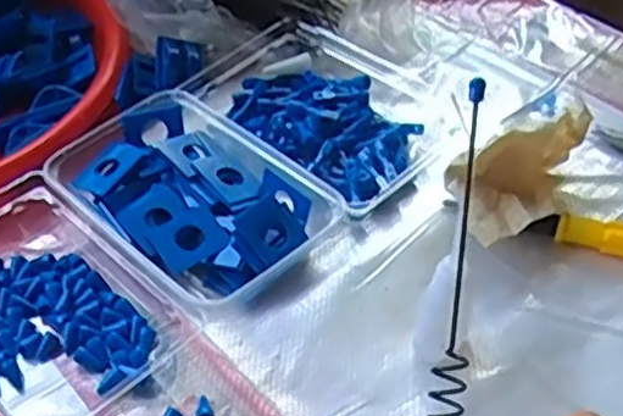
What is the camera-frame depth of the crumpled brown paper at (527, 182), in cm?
45.4
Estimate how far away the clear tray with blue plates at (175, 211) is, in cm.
48.0
